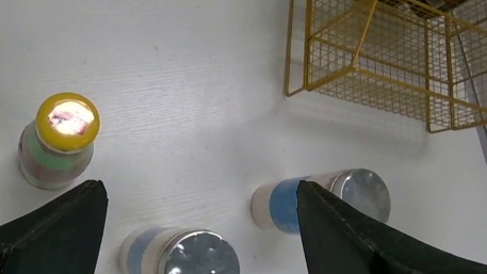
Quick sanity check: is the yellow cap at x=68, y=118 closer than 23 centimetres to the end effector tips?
yep
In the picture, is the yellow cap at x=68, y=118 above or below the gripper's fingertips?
above
